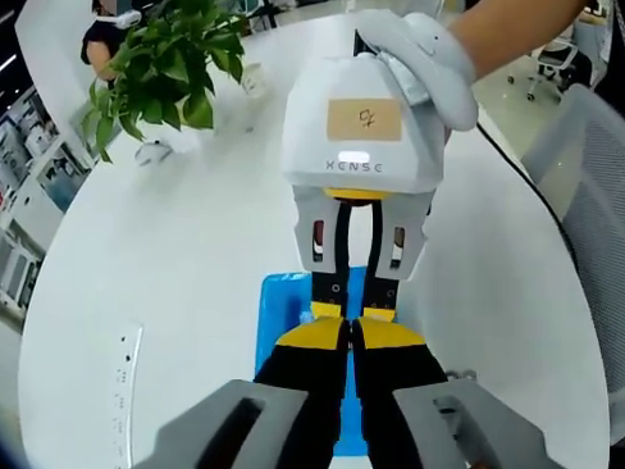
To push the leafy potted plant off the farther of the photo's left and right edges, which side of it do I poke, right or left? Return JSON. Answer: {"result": "left"}
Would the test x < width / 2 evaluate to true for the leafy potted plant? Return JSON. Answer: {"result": "yes"}
